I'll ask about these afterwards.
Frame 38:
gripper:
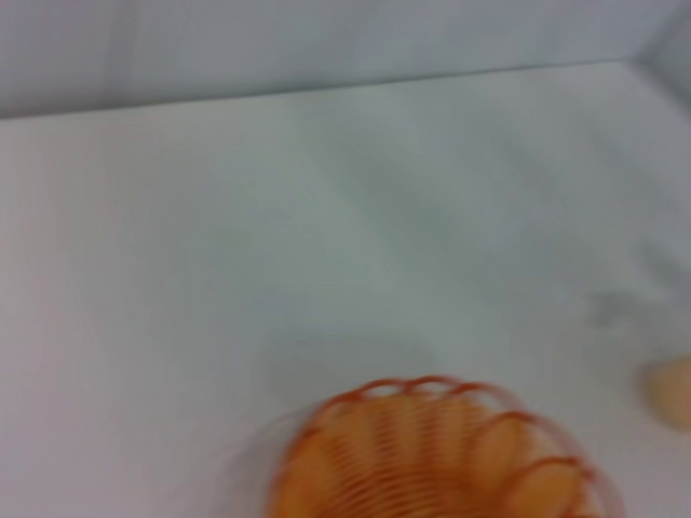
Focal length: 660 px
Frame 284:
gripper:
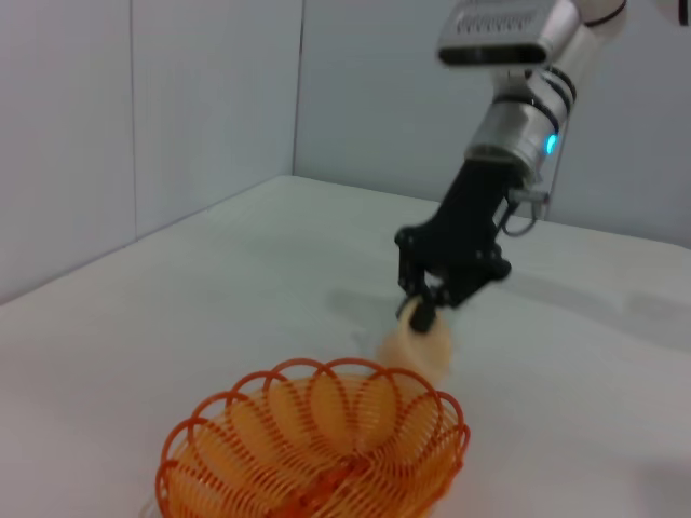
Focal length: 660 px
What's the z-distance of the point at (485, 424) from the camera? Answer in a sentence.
The point at (485, 424) is at a depth of 49 cm.
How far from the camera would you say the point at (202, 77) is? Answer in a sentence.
From the lens, the point at (202, 77) is about 76 cm away.
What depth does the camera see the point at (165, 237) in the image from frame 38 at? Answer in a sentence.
Judging by eye, the point at (165, 237) in the image from frame 38 is 43 cm from the camera.
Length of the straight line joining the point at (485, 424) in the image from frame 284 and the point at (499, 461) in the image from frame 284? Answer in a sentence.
The distance from the point at (485, 424) in the image from frame 284 to the point at (499, 461) in the image from frame 284 is 4 cm.
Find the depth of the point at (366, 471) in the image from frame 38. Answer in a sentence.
The distance from the camera to the point at (366, 471) in the image from frame 38 is 38 cm.
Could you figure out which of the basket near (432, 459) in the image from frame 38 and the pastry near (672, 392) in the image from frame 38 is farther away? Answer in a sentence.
As for the basket near (432, 459) in the image from frame 38 and the pastry near (672, 392) in the image from frame 38, the farther away is the pastry.
